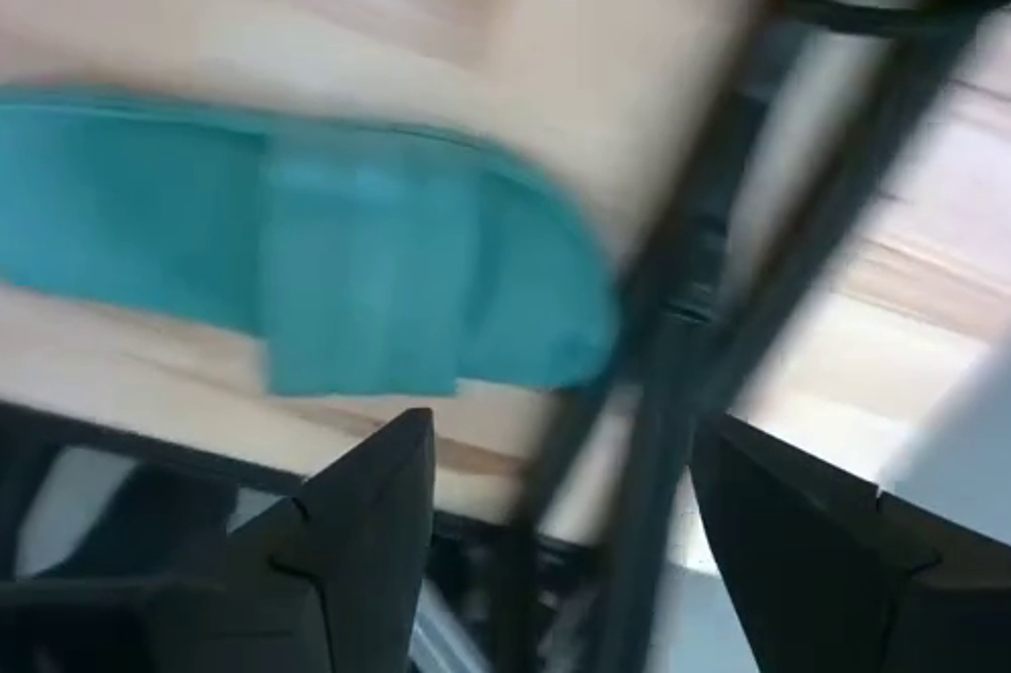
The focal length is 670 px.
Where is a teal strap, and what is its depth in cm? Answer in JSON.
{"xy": [371, 194], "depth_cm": 22.0}
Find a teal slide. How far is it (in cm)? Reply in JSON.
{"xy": [371, 243], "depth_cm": 22.4}
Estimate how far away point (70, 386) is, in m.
0.332
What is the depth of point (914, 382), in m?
0.326
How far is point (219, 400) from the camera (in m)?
0.335
